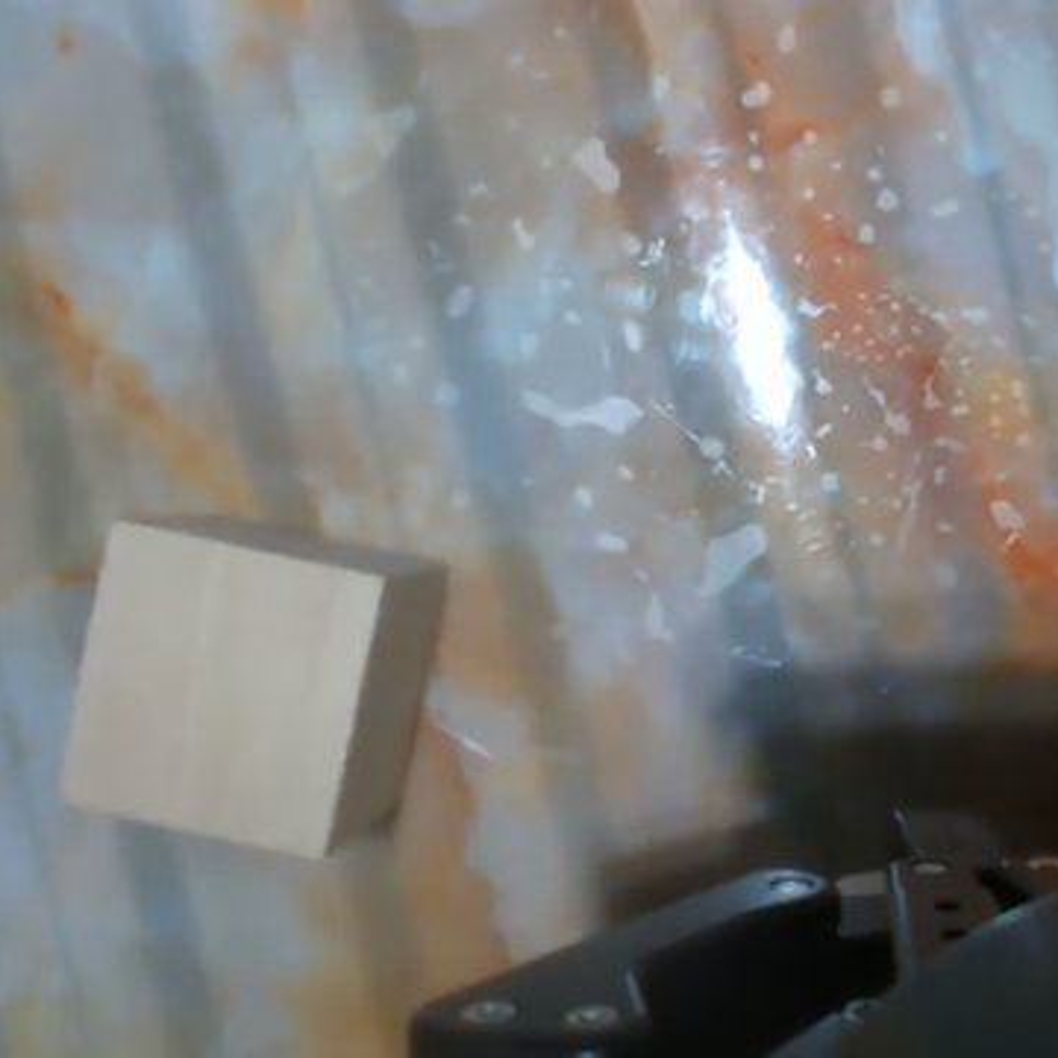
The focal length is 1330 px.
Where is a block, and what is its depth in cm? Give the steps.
Pixel: (265, 627)
Edges: (87, 650), (415, 718)
Apparent size = √((415 - 87)² + (718 - 650)²) = 335 px
True size ≈ 6.2 cm
Distance = focal length × true size / apparent size = 1330 × 6.2 / 335 = 24.6 cm
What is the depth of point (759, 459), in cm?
27.6
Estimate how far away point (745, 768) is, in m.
0.277
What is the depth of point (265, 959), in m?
0.280
